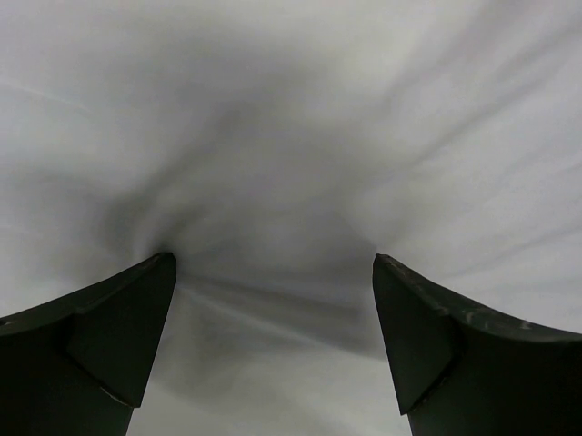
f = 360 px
[request] Which is the far one, the spot at 345,312 or the white cloth located at 291,136? Answer in a sentence.
[reply] That would be the spot at 345,312.
[request] Distance from camera to the spot at 273,310 minus distance to the spot at 488,118: what is it? Answer in a sentence.
[reply] It's 29 mm deeper.
[request] From the spot at 225,193, how far is the spot at 345,312? Answer in a sentence.
[reply] They're about 78 mm apart.
[request] Quick one: the spot at 433,334 nearer the lens than the spot at 225,193? Yes or no?
[reply] yes
